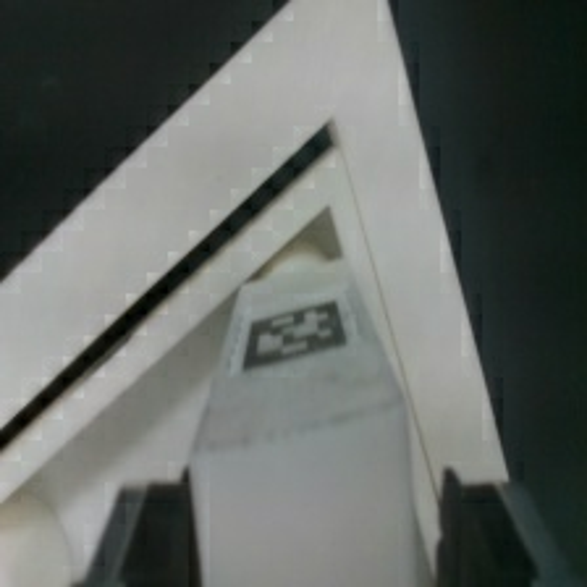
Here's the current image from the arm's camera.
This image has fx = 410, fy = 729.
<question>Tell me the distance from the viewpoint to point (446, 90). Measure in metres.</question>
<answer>0.139</answer>
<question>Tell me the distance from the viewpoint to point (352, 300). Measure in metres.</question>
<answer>0.090</answer>
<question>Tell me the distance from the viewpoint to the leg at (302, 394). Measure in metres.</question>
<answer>0.070</answer>
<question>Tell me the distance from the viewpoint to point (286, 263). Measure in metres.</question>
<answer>0.121</answer>
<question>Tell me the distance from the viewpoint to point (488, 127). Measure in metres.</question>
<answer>0.141</answer>
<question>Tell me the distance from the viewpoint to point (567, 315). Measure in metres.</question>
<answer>0.149</answer>
